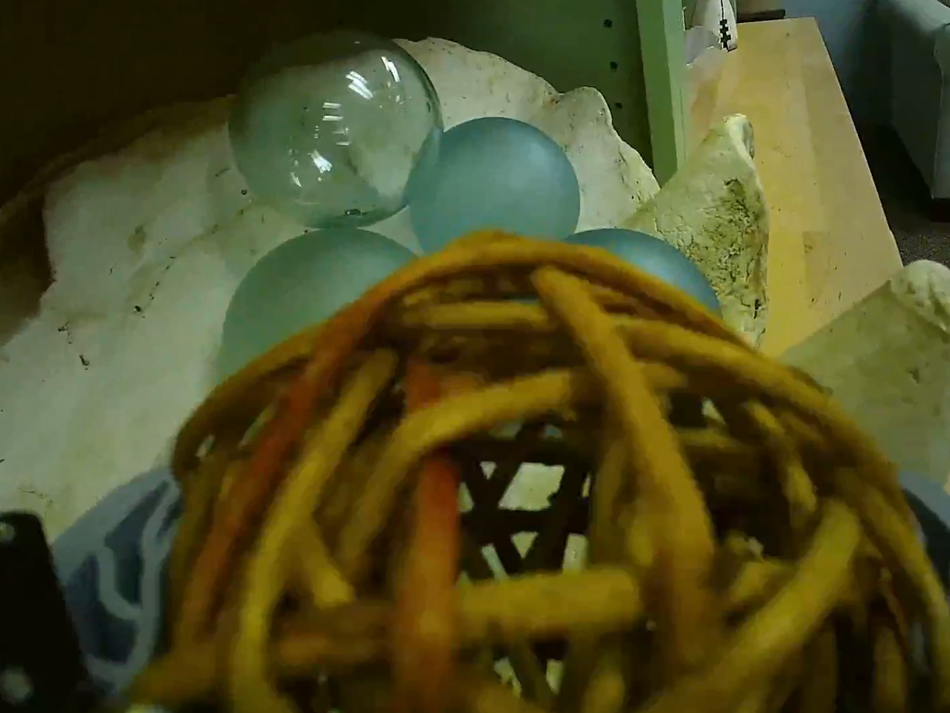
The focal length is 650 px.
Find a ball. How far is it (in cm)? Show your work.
Position in the image: (497, 173)
Edge pixels: (410, 190), (575, 173)
Size in the image = √((575 - 410)² + (190 - 173)²) = 166 px
True size ≈ 8.8 cm
Distance from the camera = focal length × true size / size in the image = 650 × 8.8 / 166 = 34.5 cm
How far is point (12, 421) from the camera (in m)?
0.206
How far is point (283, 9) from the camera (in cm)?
49.4
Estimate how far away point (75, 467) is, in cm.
22.2
